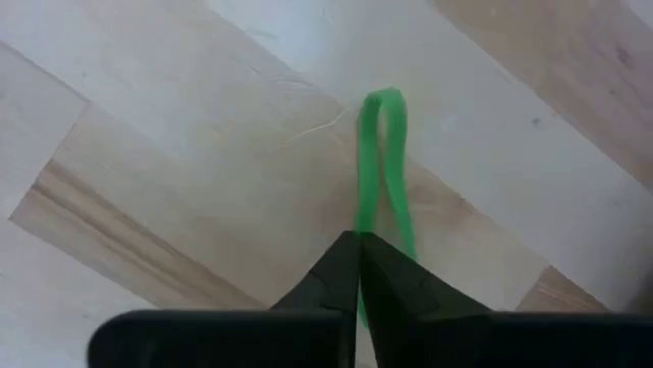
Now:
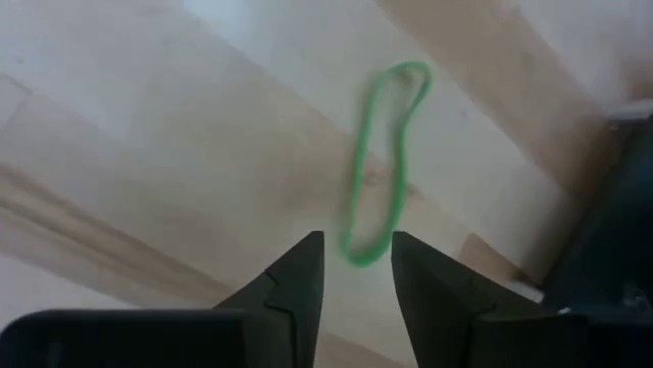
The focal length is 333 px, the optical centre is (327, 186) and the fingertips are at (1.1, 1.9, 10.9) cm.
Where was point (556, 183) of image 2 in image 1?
out of view
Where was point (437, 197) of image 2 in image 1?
[500, 219]
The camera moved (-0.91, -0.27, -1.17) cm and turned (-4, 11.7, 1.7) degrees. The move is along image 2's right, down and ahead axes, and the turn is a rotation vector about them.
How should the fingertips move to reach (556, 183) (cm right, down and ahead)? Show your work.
Match in image 1: out of view, so can't triangulate
Estimated depth: about 16.3 cm
Right of the camera = (x - centre x) * depth / focal length = (556 - 327) * 16.3 / 333 = 11.2 cm
Down from the camera = (y - centre y) * depth / focal length = (183 - 186) * 16.3 / 333 = -0.1 cm
From the fingertips = (right, down, depth) - fingertips = (11.2, -0.1, 16.3) - (1.1, 1.9, 10.9) = (10.1, -2.0, 5.4) cm
Between the fingers? no
